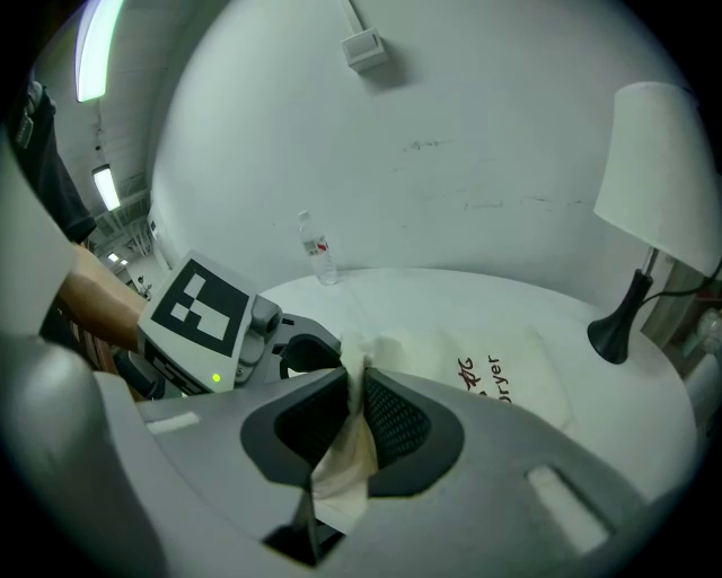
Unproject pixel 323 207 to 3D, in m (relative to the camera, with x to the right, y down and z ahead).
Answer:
(-0.112, -0.243, 0.491)

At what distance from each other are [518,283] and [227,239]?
1.28 metres

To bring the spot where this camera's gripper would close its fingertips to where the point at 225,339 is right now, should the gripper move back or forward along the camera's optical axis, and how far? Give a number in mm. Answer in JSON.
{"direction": "back", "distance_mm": 20}

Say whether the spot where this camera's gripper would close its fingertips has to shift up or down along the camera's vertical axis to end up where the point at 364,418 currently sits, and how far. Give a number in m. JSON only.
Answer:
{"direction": "down", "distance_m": 0.040}

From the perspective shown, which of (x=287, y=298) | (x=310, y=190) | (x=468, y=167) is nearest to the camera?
(x=468, y=167)

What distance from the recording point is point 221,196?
0.66m

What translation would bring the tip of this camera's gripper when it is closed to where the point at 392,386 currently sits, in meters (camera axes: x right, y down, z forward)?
(0.024, 0.000, -0.024)

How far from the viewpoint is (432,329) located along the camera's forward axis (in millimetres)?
290

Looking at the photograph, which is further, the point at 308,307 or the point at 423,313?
the point at 308,307

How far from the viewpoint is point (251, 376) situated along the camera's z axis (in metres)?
0.11

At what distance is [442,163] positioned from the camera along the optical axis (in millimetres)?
307

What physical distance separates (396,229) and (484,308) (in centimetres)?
28.8

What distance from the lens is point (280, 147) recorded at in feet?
1.38

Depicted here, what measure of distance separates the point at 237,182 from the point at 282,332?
0.78 m

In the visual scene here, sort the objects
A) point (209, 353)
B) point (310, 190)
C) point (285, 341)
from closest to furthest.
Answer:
point (209, 353) → point (285, 341) → point (310, 190)

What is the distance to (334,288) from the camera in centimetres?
50.5

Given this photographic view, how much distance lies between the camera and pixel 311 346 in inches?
6.81

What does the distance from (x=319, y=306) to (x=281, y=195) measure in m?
0.41

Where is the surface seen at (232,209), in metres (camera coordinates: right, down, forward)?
(-0.612, -0.371, 0.671)

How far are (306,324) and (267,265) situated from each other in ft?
2.40

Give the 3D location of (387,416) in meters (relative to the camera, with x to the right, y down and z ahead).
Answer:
(0.016, 0.073, 0.082)

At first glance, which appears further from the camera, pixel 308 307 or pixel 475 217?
pixel 308 307

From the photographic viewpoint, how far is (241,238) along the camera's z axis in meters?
0.76

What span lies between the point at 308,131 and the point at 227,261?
1004mm

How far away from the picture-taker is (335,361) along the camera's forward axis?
176mm

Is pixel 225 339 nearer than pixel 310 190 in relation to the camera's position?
Yes

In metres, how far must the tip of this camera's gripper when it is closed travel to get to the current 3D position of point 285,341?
0.08
